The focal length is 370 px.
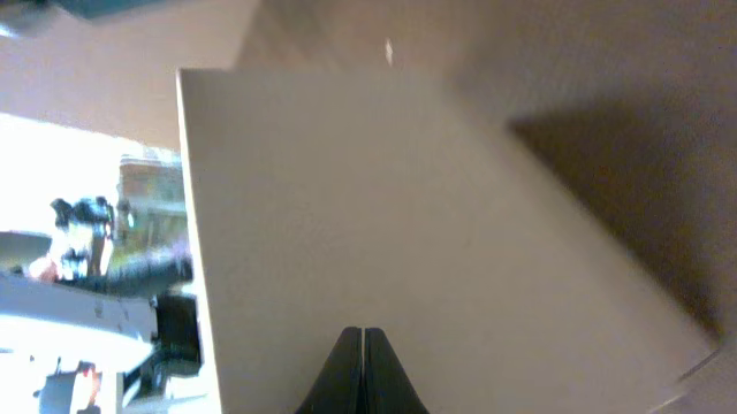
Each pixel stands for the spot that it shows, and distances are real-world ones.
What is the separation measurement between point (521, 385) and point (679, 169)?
0.17 m

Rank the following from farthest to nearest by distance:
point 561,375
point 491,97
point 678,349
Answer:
point 491,97 > point 678,349 > point 561,375

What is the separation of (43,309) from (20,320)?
0.02 metres

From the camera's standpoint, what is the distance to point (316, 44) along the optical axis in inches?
21.65

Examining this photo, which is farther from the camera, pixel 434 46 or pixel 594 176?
pixel 434 46

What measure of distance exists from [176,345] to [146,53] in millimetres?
655

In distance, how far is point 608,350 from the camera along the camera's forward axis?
14.5 centimetres

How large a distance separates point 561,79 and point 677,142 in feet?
0.28

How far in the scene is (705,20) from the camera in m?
0.21

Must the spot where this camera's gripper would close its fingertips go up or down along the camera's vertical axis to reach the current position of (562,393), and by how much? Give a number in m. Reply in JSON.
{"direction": "down", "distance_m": 0.028}

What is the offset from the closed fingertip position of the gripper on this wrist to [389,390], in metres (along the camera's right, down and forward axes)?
(0.004, -0.004, -0.033)

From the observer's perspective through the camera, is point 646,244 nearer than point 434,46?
Yes

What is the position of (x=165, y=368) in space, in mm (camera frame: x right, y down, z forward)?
(-243, 199, 451)

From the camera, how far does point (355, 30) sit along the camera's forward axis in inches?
18.73

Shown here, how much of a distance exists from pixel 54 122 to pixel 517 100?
3.172 ft

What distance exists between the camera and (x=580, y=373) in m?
0.13

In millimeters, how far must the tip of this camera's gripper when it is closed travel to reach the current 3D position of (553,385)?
74

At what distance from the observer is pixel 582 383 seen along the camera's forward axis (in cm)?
12.9

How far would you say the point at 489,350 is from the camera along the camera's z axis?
0.407 feet

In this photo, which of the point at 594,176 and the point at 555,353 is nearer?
the point at 555,353

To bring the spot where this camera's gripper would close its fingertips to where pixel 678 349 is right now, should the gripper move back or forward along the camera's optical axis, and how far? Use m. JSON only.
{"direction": "forward", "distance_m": 0.080}

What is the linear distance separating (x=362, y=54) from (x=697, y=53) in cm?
32.9

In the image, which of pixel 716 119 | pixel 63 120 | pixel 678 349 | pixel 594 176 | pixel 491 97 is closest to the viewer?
pixel 678 349

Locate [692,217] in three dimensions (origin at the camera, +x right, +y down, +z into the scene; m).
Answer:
(0.177, 0.007, 0.199)

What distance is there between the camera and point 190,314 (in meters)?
0.49

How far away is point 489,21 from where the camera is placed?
31.8cm

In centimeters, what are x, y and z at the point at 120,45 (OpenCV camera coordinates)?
(-51.1, -33.5, 77.2)
